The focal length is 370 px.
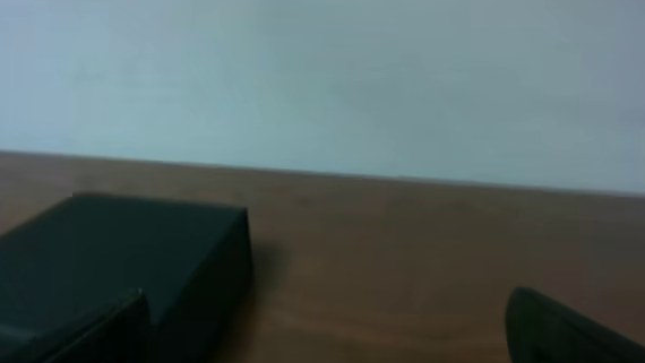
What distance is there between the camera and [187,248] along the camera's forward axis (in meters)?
0.31

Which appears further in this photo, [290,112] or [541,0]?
[290,112]

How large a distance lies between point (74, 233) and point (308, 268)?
230 millimetres

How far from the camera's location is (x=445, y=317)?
1.133ft

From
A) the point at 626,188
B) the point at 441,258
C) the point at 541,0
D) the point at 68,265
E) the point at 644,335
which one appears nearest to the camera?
the point at 68,265

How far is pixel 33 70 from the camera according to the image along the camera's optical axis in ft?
2.29

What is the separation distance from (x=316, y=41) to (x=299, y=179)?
222 millimetres

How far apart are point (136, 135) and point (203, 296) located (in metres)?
0.53

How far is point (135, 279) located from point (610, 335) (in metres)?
0.29

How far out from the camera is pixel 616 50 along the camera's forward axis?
494 mm

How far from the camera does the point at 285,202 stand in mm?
547

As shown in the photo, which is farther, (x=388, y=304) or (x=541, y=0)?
(x=541, y=0)

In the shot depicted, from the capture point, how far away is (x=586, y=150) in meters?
0.55

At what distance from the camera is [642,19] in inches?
18.68

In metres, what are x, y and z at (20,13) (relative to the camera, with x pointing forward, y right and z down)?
(0.653, -0.540, -0.302)

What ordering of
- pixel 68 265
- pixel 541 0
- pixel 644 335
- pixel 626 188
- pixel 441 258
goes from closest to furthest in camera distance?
1. pixel 68 265
2. pixel 644 335
3. pixel 441 258
4. pixel 541 0
5. pixel 626 188

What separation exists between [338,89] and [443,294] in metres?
0.36

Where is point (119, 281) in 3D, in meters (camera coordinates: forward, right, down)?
(0.272, -0.151, 0.074)

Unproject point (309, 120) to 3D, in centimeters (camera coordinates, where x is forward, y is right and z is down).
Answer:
(62.3, -2.2, -10.3)

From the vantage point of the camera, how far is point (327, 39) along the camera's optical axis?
565 mm

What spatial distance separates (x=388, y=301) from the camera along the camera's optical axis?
36.4 cm

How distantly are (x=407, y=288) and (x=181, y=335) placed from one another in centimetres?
22.3

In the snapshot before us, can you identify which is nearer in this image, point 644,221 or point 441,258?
point 441,258
